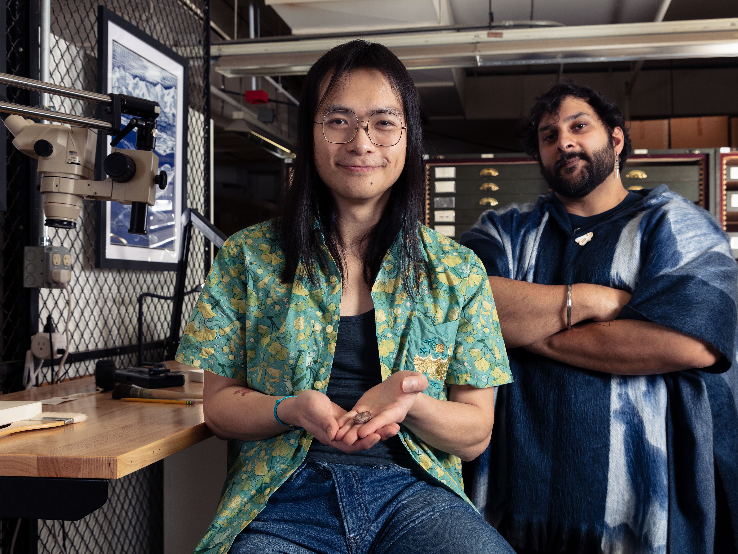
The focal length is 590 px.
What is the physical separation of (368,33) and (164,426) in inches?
99.2

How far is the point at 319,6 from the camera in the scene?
11.8ft

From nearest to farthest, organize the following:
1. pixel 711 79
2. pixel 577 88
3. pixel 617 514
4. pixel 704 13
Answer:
1. pixel 617 514
2. pixel 577 88
3. pixel 704 13
4. pixel 711 79

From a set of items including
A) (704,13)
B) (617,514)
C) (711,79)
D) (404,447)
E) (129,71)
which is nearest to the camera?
(404,447)

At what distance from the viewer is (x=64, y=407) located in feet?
4.58

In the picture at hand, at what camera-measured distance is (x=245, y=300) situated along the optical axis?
108 cm

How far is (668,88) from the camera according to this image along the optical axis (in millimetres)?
5982

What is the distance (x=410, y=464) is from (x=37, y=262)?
1.25 meters

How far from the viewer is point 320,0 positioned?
3.51 metres

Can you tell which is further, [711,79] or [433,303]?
[711,79]

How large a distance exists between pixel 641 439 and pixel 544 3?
3.95 metres

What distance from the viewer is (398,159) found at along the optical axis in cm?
109

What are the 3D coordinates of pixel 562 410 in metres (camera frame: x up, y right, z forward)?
(-0.30, 0.44, 1.34)

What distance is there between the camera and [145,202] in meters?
1.28

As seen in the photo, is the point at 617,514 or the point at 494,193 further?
the point at 494,193

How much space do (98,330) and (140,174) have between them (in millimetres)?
1042

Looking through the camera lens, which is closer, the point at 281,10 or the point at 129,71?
the point at 129,71

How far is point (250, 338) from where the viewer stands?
1063 mm

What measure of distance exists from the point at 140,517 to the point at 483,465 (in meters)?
1.61

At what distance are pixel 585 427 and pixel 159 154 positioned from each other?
1871mm

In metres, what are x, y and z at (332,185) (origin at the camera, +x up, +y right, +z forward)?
(0.17, -0.07, 1.09)

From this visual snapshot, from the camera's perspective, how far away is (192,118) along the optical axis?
109 inches

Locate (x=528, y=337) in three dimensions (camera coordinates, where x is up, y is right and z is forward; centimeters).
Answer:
(-13, 35, 131)
